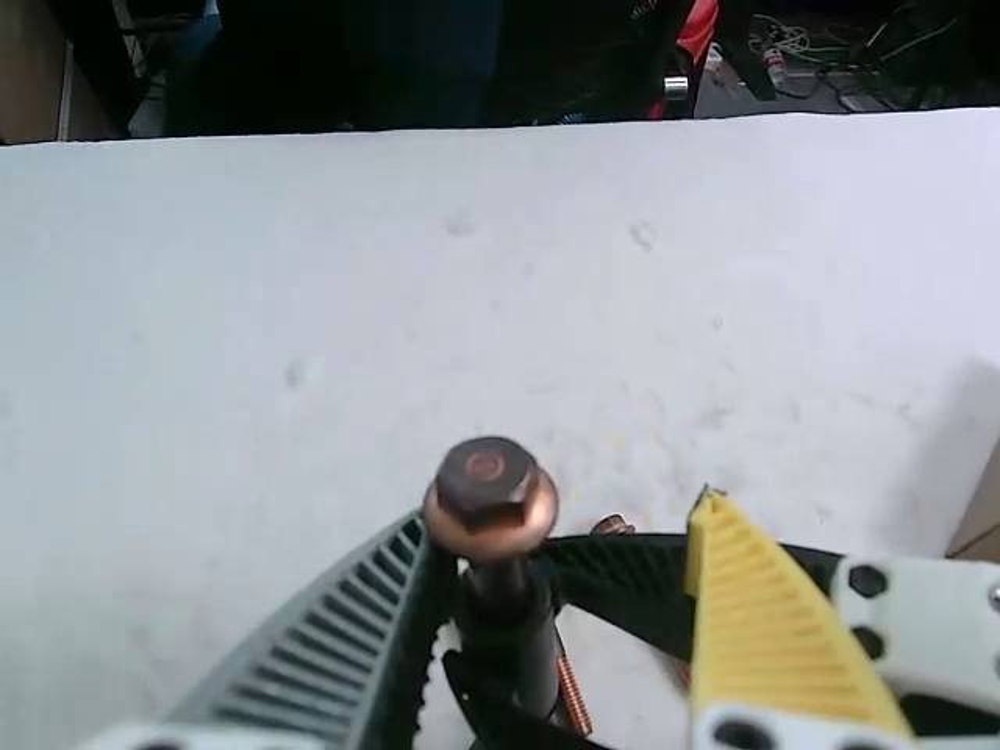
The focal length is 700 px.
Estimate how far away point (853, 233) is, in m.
0.418
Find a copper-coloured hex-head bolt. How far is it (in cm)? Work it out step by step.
Pixel: (491, 500)
Endpoints: (464, 556), (522, 447)
Apparent span = √((522 − 464)² + (556 − 447)²) = 123 px
Real span ≈ 2.0 cm
Distance = focal length × real span / apparent span = 700 × 2.0 / 123 = 11.4 cm
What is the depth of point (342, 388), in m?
0.338
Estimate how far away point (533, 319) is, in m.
0.368
